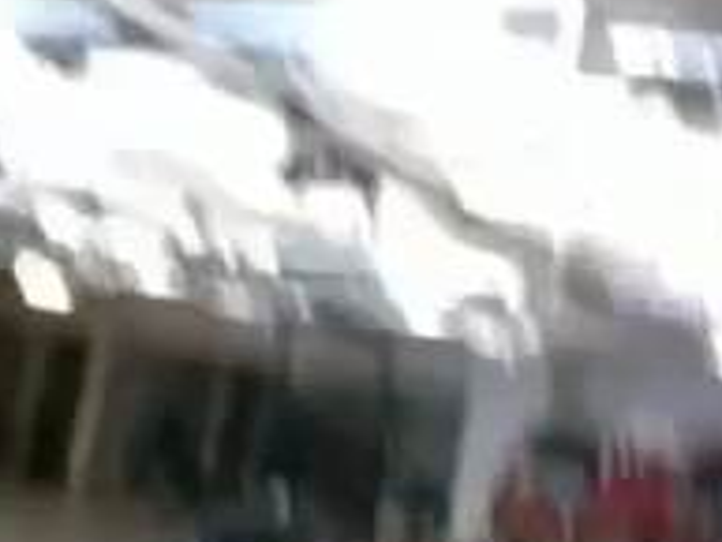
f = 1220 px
**Question:** how far away is the spot at pixel x=278, y=102 from the camera in this shot
**Answer:** 413 cm

**Question:** How far into the scene is the spot at pixel x=61, y=315, counting from the camera?
**Answer:** 492 cm

**Question:** Need depth of the spot at pixel x=181, y=84 from the camera.
**Answer:** 420 cm

**Question:** What's the camera depth reading for the spot at pixel x=398, y=102?
**Answer:** 393 cm

